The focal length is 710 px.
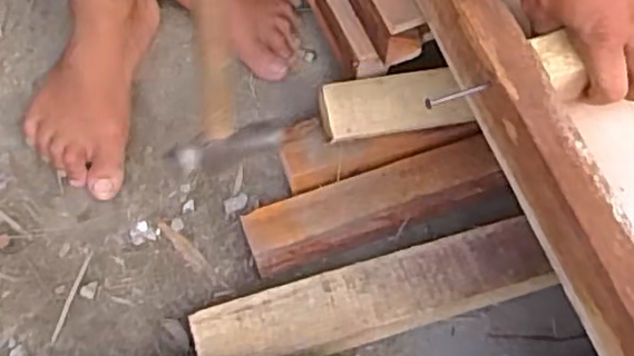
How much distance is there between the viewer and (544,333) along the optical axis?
0.66 metres

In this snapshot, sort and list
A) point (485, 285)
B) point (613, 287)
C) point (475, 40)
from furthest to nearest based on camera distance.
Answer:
point (485, 285) → point (475, 40) → point (613, 287)

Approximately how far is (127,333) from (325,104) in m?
0.29

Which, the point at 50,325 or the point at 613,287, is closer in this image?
the point at 613,287

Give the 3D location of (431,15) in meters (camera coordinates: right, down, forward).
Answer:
(0.091, -0.130, 0.564)

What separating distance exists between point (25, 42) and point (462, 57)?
18.99 inches

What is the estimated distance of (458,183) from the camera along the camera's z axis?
2.212ft

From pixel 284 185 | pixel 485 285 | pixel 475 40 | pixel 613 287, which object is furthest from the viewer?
pixel 284 185

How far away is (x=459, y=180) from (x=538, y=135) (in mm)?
205

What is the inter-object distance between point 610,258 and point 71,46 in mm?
511

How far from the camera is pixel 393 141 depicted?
69.4 centimetres

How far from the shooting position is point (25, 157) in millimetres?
718

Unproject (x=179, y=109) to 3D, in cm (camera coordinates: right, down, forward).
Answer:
(-14.4, -7.2, 74.0)

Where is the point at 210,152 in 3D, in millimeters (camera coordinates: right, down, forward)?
(-72, -17, 477)

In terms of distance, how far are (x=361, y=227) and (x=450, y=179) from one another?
3.80 inches

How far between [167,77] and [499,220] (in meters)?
0.38

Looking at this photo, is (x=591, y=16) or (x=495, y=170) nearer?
(x=591, y=16)

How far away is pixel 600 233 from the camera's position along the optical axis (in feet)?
1.48

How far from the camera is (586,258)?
0.46 m

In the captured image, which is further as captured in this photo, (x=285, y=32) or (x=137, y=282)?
(x=285, y=32)

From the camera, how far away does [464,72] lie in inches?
21.26

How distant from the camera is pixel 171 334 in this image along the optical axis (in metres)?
0.66

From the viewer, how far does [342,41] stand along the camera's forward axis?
71.3cm
